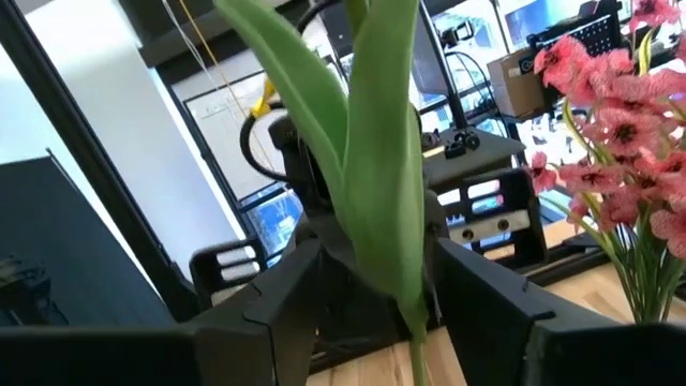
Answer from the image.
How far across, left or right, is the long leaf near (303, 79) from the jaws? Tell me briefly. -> 0.023 metres to the left or so.
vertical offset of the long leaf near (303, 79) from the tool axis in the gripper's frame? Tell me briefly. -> The long leaf near (303, 79) is 0.051 metres up.
